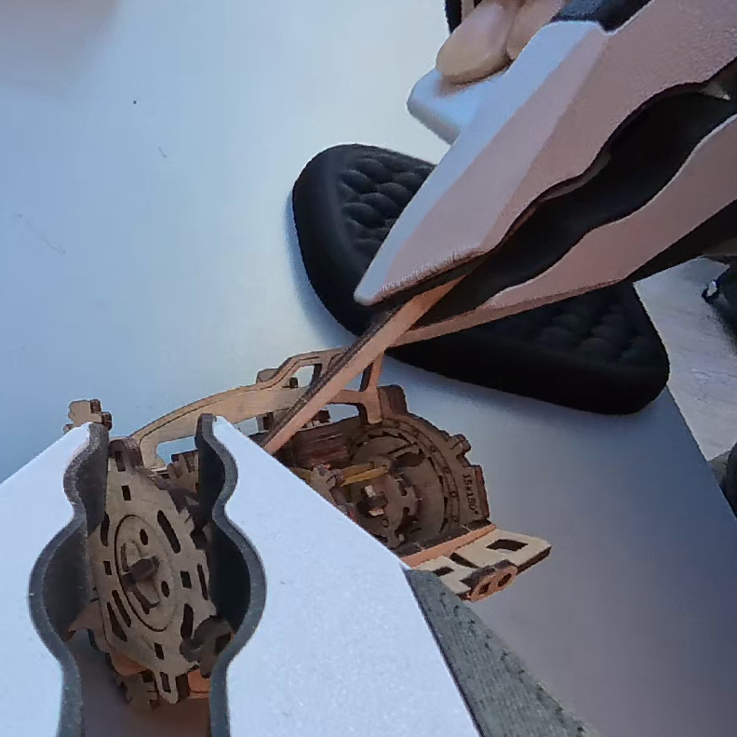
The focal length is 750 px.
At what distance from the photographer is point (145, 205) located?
0.988 ft

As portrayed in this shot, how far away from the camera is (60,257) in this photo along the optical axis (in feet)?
0.844

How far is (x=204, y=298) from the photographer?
0.933ft

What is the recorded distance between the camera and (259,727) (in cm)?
7.0

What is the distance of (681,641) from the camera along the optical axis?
303 mm

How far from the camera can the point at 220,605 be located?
103mm
